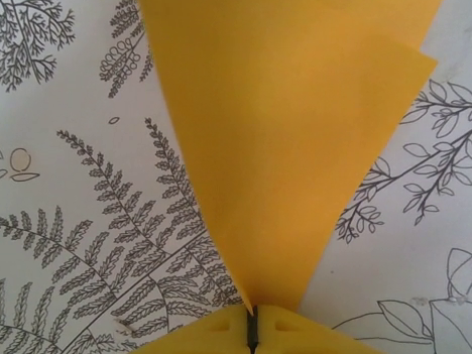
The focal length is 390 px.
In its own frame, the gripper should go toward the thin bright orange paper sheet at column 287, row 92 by 8 millimetres right and 50 millimetres up.
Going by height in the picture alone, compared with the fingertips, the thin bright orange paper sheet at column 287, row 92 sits higher.
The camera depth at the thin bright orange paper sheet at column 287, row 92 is 92 millimetres.
